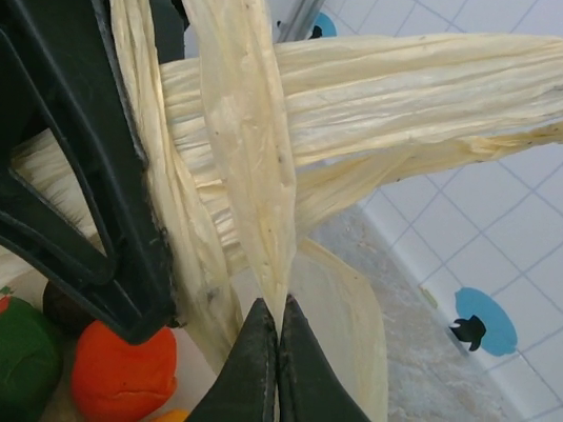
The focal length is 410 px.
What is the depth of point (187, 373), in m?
0.34
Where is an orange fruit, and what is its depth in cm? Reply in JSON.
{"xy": [121, 380], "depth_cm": 26.3}
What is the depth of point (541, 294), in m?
0.47
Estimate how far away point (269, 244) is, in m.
0.09
